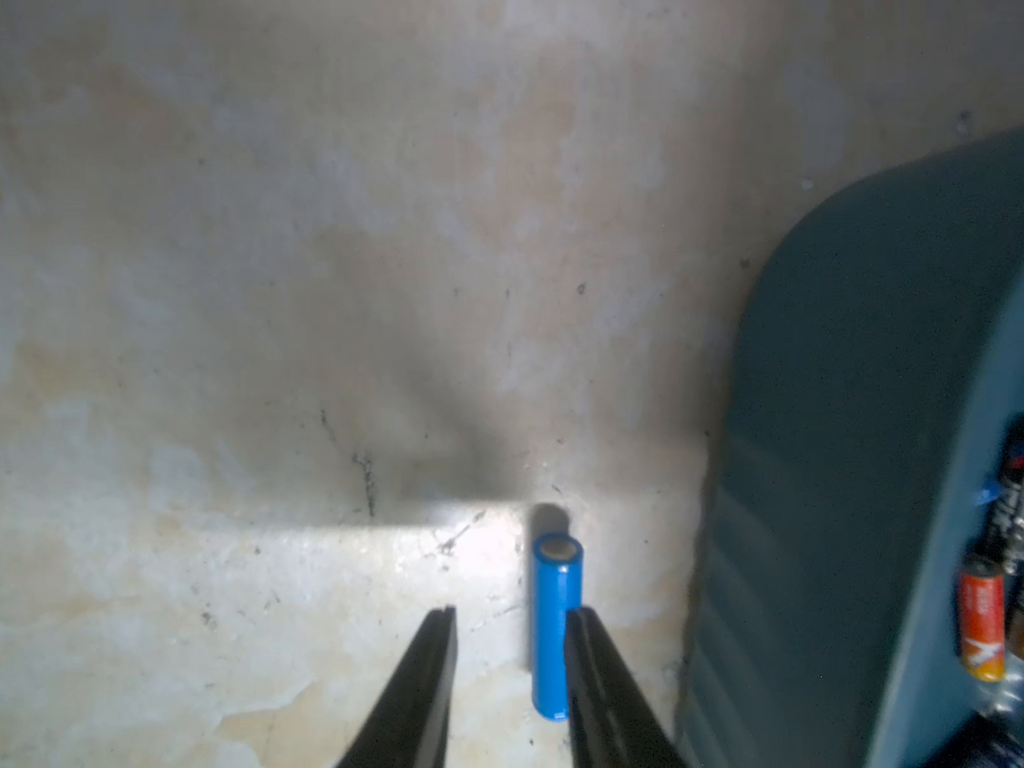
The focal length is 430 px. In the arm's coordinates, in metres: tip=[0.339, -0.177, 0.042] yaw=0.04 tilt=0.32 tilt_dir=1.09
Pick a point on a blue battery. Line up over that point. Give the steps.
Blue battery: pixel (550, 624)
Spot straight below the gripper: (509, 555)
Error right in the picture ≈ 0.009 m
Error up in the picture ≈ -0.013 m
Picture right, in the arm's axes = (cos(yaw), sin(yaw)) = (cos(0.04), sin(0.04)) = (0.999, 0.040)
Picture up, in the arm's axes = (-sin(yaw), cos(yaw)) = (-0.040, 0.999)
Move = error right × picture right + error up × picture up = 0.009 × (0.999, 0.040) + (-0.013) × (-0.040, 0.999) = (0.010, -0.013) m
Target = tip + move = (0.339, -0.177) + (0.010, -0.013) = (0.349, -0.190) m
Length of the move = √(0.010² + (-0.013)²) = 0.016 m
Lined up before moving (within 0.02 m)? 0.016 < 0.02, so yes
